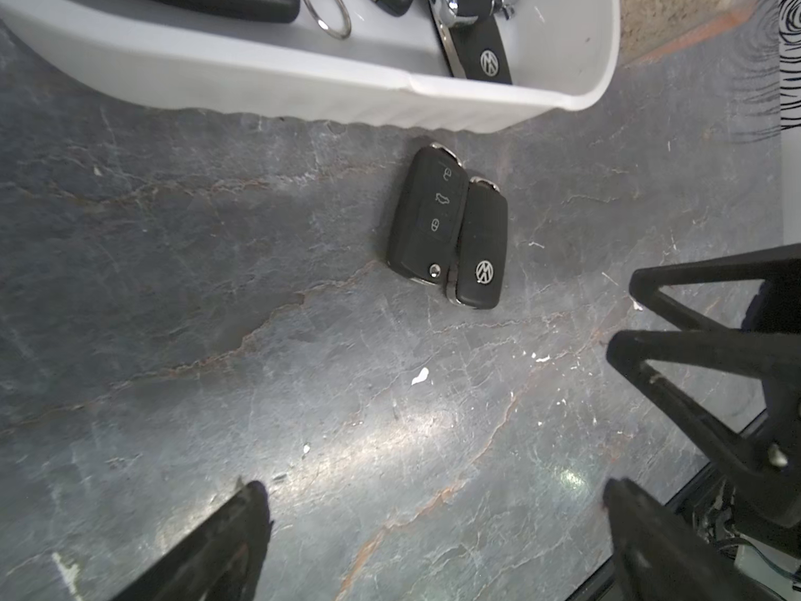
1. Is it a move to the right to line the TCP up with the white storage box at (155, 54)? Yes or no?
No
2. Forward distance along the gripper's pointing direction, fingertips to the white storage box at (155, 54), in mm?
31
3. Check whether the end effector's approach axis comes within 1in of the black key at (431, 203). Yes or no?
No
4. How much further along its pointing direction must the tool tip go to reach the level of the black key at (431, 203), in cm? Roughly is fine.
12
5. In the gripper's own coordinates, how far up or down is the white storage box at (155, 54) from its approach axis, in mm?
up 97
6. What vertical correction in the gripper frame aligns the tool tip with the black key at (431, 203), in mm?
up 45
